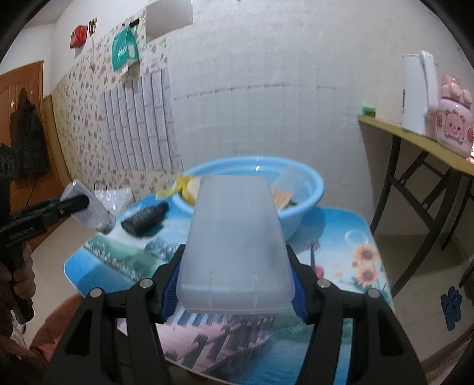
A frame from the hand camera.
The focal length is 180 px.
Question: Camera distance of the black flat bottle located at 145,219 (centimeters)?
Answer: 33.7 cm.

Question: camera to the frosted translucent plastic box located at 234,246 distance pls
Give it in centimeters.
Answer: 9.8 cm.

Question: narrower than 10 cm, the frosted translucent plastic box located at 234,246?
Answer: Yes.

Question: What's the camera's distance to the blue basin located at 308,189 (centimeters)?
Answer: 30.0 cm.

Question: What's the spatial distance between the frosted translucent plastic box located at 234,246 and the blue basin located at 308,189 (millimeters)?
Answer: 243 mm.

